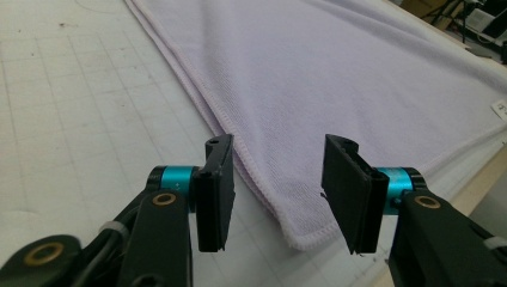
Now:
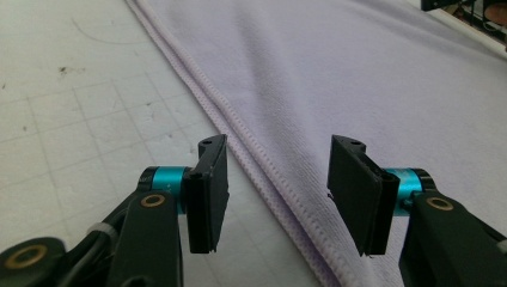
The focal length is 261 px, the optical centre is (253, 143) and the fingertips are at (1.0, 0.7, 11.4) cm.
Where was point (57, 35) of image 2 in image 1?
[59, 4]
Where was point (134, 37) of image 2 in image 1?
[118, 9]
